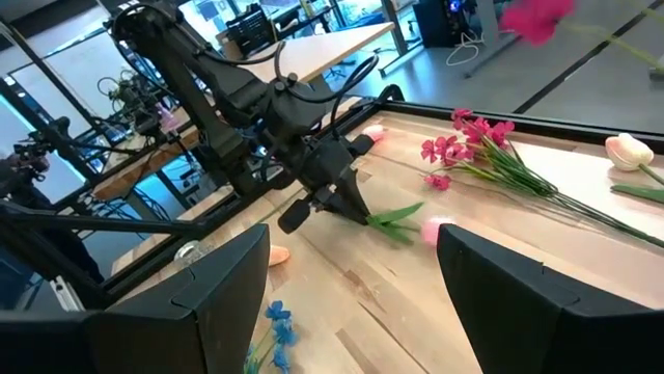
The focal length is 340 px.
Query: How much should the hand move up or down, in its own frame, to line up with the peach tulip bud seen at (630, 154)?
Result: 0.042 m down.
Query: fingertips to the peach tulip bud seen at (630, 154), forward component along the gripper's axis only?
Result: Roughly 0.259 m.
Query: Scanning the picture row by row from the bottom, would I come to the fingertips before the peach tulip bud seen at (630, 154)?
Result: Yes.
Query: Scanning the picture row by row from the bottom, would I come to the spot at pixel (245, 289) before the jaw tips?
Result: Yes.
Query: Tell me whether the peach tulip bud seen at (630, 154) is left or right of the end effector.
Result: Right.
